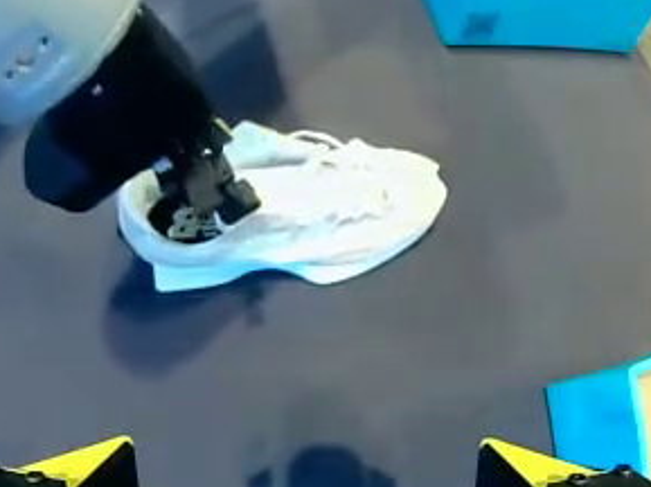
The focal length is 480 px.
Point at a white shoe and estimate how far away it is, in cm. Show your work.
Pixel: (345, 204)
Endpoints: (278, 134), (284, 269)
Span in the image = √((284 − 278)² + (269 − 134)²) = 135 px
Physical span ≈ 11.4 cm
Distance = focal length × physical span / span in the image = 480 × 11.4 / 135 = 40.5 cm
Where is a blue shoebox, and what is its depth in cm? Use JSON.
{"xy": [589, 3], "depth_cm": 43.4}
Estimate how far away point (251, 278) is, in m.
0.443
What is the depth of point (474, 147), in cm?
47.8
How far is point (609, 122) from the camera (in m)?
0.489
